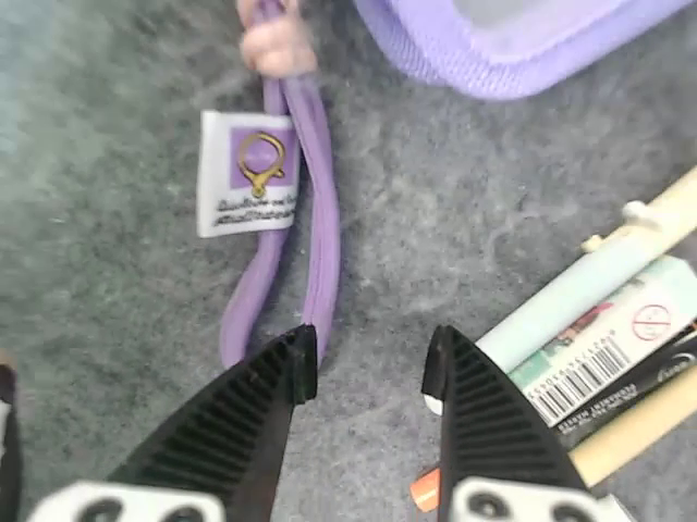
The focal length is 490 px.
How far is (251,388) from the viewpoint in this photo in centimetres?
10.4

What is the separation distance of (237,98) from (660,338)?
0.13 m

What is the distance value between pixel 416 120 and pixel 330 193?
30 millimetres

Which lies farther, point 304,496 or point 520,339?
point 304,496

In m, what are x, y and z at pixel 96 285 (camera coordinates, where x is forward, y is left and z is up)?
(0.142, 0.076, -0.007)

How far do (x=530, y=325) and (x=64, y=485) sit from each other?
153mm

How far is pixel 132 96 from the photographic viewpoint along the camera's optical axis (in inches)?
5.14

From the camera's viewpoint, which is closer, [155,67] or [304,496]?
[155,67]

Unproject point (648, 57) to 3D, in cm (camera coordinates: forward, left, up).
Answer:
(12.8, -7.6, 5.4)

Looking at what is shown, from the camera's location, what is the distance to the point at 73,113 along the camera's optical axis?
132mm

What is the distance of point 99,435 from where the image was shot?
153 mm

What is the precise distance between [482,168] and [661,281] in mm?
54

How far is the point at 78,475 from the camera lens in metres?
0.16

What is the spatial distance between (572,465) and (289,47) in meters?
0.11

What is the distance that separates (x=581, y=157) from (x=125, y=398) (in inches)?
5.91

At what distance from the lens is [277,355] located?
4.60 inches

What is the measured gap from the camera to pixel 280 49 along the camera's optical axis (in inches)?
4.84

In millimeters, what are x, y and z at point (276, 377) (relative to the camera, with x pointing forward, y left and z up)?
(109, 18, -26)

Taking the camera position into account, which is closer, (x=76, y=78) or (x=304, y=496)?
(x=76, y=78)

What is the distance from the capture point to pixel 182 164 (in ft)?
0.44

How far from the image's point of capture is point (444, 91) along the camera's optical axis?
0.427 ft
